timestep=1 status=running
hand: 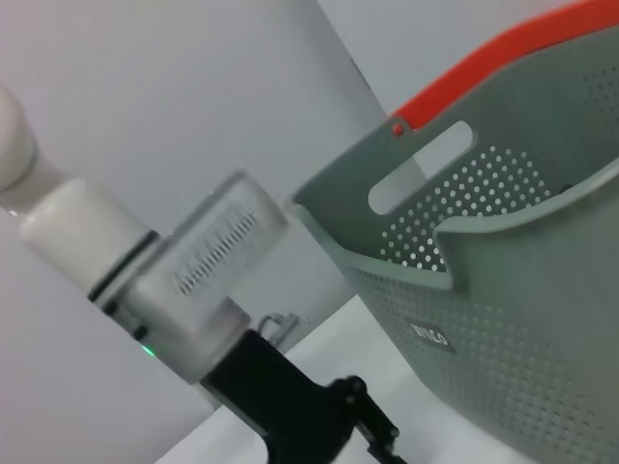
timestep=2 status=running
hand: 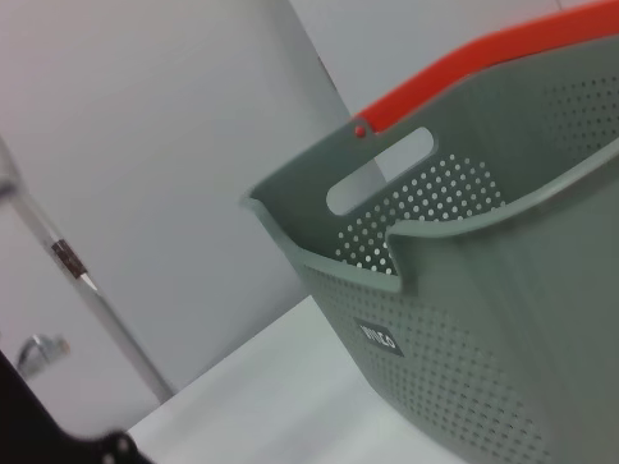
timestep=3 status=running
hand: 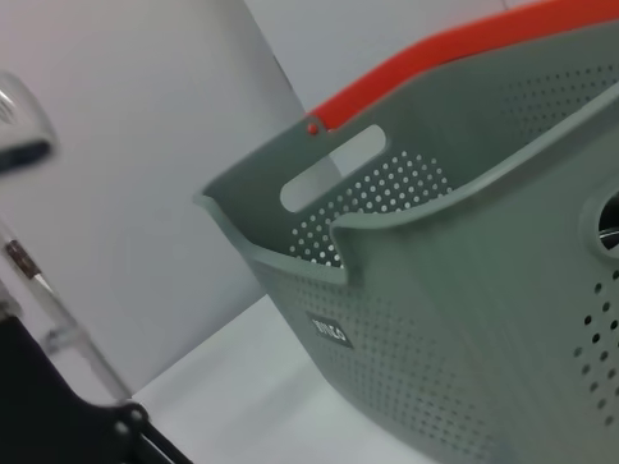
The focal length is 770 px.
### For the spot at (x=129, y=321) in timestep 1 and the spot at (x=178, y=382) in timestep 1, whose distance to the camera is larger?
the spot at (x=178, y=382) in timestep 1

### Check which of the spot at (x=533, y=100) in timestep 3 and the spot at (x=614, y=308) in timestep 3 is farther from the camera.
the spot at (x=533, y=100) in timestep 3

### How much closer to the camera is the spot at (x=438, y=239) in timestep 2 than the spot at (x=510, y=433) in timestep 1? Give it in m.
0.150 metres

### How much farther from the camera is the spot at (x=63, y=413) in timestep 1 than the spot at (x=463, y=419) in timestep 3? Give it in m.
0.430 metres

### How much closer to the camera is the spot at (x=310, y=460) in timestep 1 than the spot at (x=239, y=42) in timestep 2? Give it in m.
0.402 metres

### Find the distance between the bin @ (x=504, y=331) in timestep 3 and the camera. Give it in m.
around 0.329 metres

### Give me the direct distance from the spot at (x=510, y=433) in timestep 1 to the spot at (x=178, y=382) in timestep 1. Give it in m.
around 0.478 metres

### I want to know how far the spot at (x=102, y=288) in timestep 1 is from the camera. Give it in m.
around 0.445 metres

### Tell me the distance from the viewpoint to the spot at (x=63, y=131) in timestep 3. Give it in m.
around 0.815 metres

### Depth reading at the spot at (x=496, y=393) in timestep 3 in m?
around 0.348 metres

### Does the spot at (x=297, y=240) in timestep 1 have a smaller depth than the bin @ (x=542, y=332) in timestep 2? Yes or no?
no

